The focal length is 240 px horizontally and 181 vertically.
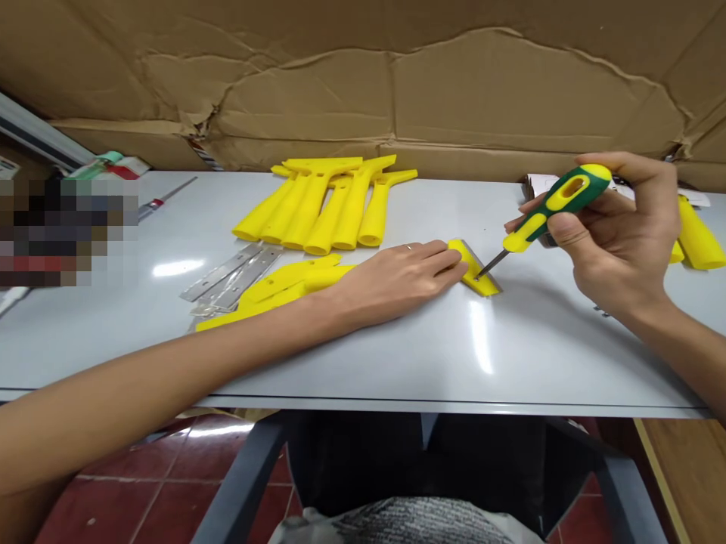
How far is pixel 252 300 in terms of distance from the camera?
0.974 feet

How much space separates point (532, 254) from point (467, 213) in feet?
0.367

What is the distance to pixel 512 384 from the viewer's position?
0.188 metres

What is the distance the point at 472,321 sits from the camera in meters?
0.226

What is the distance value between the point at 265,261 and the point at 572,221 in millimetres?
315

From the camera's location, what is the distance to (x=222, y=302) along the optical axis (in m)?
0.304

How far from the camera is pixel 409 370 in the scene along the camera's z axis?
0.218 metres

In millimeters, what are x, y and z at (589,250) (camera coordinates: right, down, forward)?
(146, -19, 127)

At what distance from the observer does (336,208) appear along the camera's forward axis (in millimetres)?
319

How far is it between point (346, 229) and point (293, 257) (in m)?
0.079

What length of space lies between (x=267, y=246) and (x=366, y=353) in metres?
0.211

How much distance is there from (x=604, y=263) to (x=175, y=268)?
420 millimetres

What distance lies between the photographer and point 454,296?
24.3 centimetres

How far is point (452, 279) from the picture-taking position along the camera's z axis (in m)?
0.204

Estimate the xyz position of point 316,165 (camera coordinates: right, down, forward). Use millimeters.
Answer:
(-59, -194, 357)

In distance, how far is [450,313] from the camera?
0.769ft

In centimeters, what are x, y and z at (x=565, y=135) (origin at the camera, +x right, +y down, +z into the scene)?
(26.6, -24.4, 26.4)

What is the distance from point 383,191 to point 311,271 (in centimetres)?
17.4
